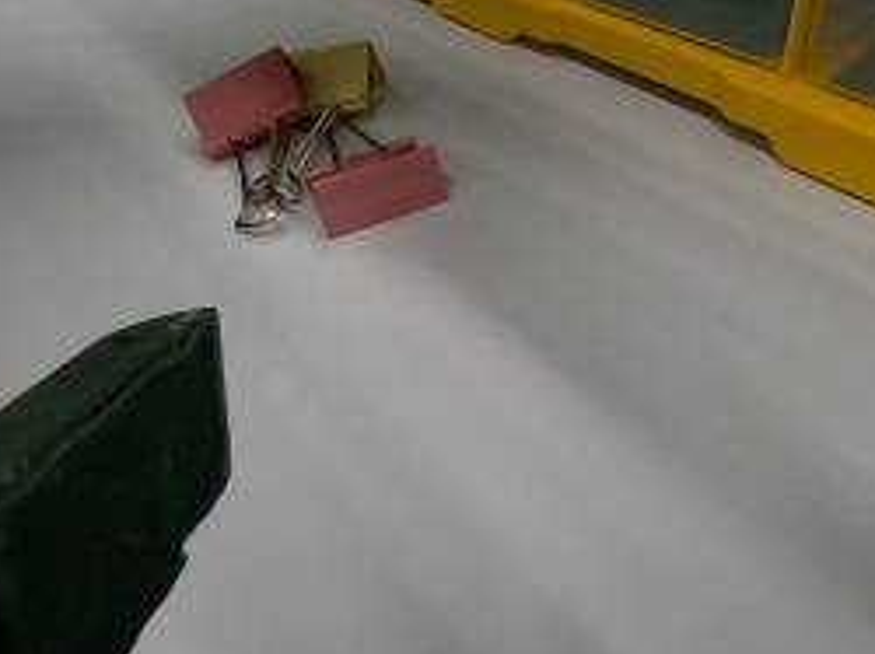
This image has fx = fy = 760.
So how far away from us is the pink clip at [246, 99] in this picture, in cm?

~27.8 cm

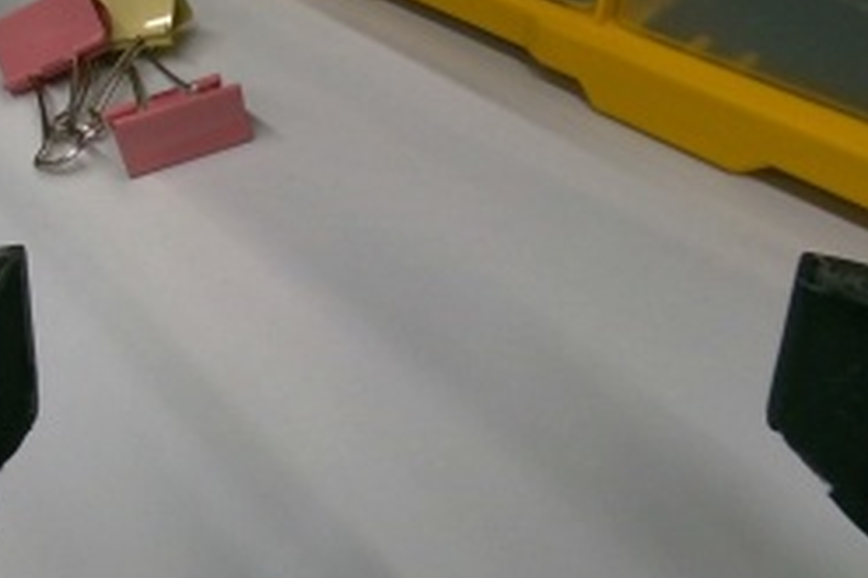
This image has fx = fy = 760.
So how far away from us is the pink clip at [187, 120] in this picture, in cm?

~24.0 cm

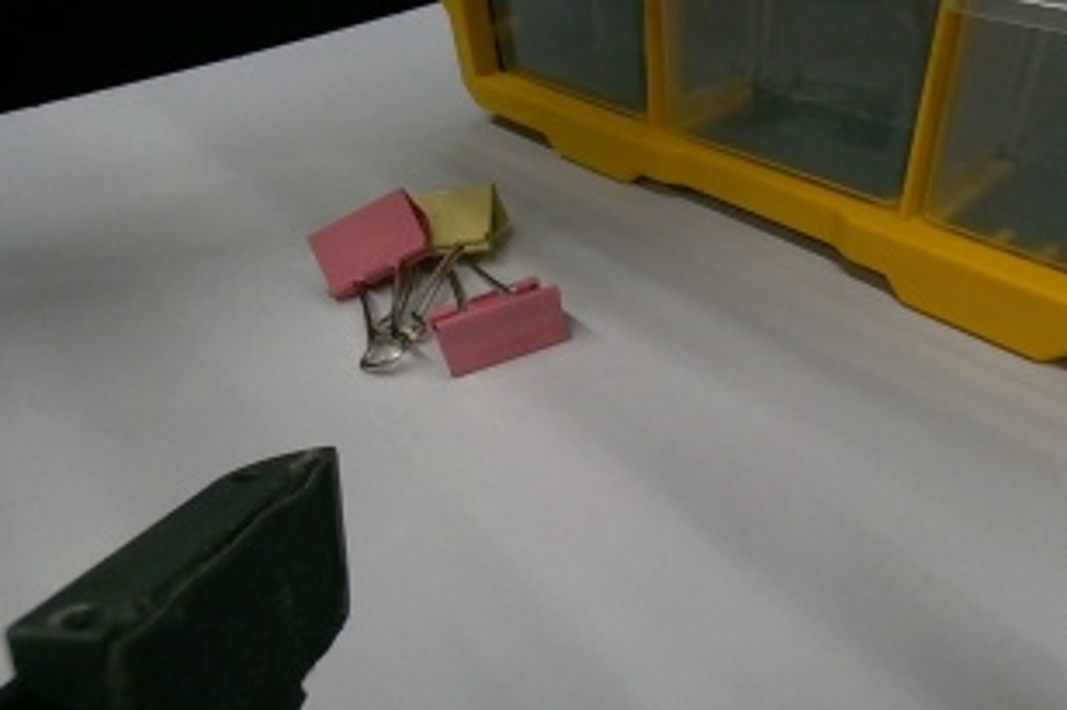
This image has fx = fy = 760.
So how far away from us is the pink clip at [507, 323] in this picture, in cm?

~24.7 cm

